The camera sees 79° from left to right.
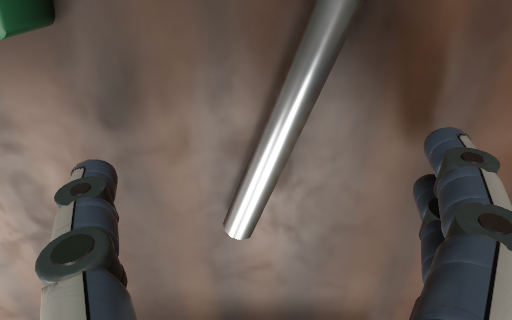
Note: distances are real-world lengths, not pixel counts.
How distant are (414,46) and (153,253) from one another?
16.7cm

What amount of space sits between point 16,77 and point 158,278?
0.131 m

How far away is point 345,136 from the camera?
0.137 metres

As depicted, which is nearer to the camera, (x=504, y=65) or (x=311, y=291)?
(x=504, y=65)

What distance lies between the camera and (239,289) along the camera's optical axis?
197mm

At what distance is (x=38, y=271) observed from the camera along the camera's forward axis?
0.072 meters

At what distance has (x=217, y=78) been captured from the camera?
125 mm

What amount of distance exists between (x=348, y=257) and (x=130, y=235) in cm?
12.3

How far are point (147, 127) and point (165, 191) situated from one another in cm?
3.6

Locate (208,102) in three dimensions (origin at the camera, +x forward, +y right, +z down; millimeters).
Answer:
(131, -20, -24)

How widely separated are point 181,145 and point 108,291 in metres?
0.082

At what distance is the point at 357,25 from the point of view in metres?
0.113

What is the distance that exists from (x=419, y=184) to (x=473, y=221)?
0.167 feet

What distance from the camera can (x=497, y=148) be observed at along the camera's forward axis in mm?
137

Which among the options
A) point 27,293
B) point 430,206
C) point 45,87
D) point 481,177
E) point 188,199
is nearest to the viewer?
point 481,177

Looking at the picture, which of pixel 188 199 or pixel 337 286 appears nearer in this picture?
pixel 188 199

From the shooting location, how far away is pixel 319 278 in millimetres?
188

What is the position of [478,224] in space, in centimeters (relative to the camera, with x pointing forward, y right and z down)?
(6.6, 4.7, 1.4)

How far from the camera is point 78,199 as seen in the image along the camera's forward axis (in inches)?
3.75

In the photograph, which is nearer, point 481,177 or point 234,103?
point 481,177

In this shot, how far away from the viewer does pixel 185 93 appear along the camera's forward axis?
12.9cm

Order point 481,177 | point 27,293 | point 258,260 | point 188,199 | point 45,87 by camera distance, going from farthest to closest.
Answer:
point 27,293
point 258,260
point 188,199
point 45,87
point 481,177

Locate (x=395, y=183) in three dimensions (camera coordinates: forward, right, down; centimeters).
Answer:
(14.9, 6.7, 1.1)
